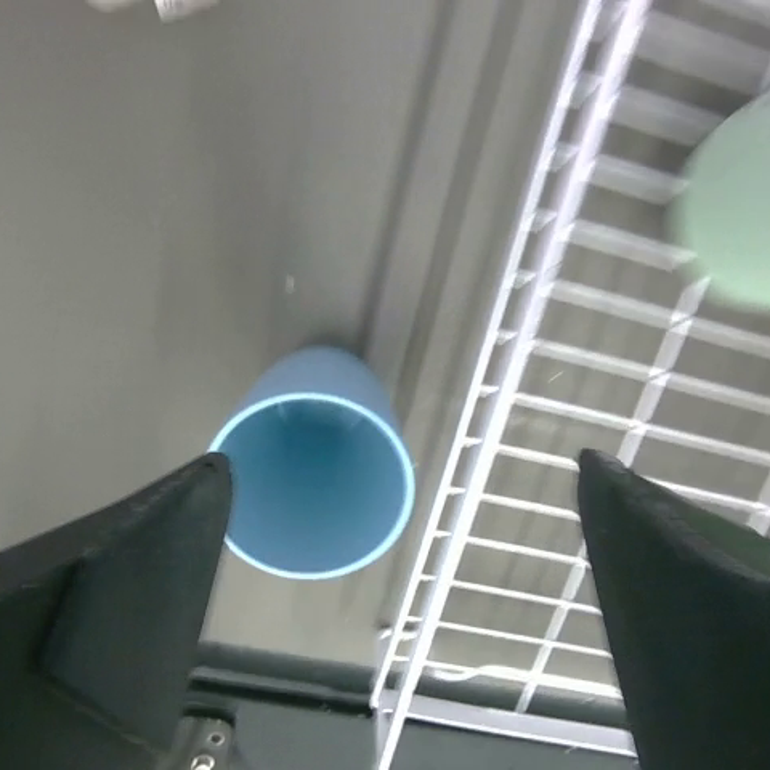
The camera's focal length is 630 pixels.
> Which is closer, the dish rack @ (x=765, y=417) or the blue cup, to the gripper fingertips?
The blue cup
